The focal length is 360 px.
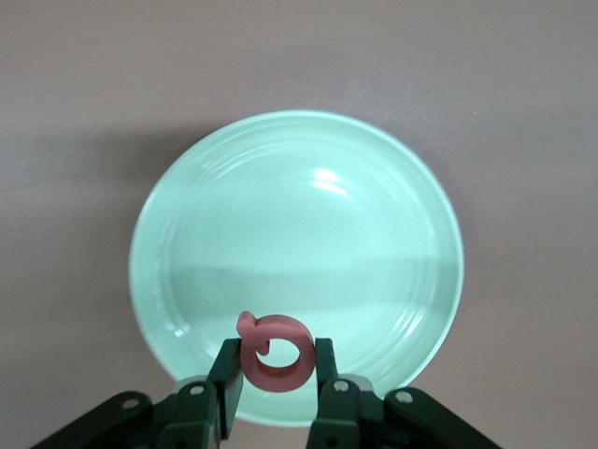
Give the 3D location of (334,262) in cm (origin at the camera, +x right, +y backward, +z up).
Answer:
(2.2, -23.5, -2.4)

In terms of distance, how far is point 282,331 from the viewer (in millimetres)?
148

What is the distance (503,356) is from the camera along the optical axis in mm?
258

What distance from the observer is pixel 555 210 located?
9.34 inches

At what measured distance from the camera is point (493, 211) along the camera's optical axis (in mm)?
236

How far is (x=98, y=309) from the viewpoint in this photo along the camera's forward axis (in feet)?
0.78

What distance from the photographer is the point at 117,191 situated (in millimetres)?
223

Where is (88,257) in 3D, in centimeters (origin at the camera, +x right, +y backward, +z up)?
(-13.7, -23.1, -2.0)

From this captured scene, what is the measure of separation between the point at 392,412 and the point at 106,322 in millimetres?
208

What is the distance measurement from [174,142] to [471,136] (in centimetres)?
18.4

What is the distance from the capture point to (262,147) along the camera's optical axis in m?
0.21

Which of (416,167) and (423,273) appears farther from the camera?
(423,273)

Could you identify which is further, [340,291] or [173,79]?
[340,291]

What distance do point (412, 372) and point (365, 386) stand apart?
0.333ft

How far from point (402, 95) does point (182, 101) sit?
0.433 ft

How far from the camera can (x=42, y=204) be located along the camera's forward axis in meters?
0.22

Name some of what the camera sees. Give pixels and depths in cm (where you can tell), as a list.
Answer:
- mint plate [187, 235]: 22.3 cm
- pink letter [274, 352]
